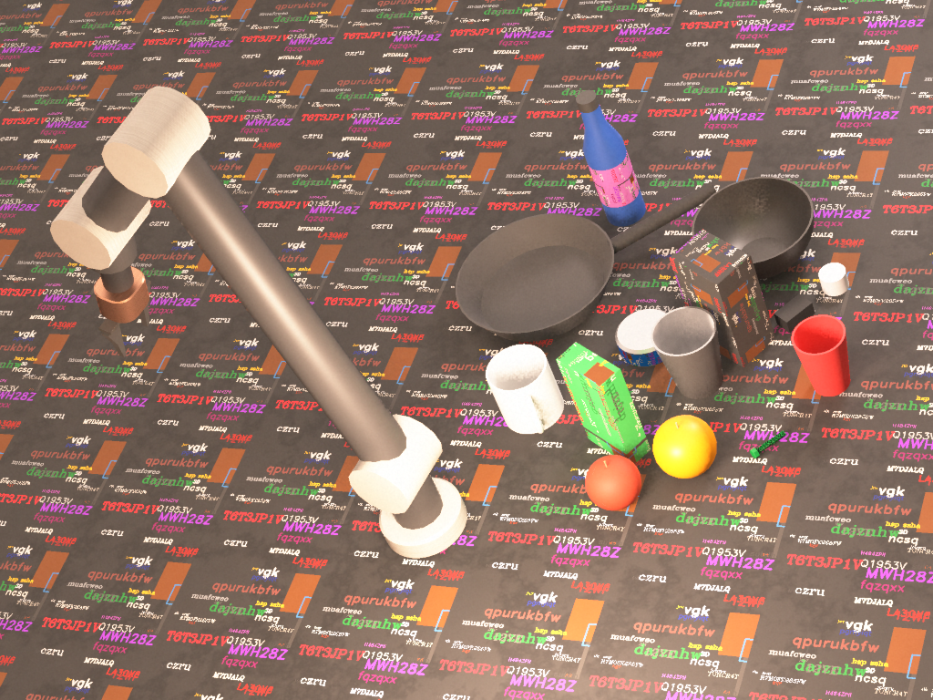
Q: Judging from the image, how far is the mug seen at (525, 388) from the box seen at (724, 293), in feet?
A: around 1.0 feet
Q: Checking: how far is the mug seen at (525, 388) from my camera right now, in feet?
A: around 9.7 feet
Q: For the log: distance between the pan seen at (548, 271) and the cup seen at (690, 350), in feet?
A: around 1.0 feet
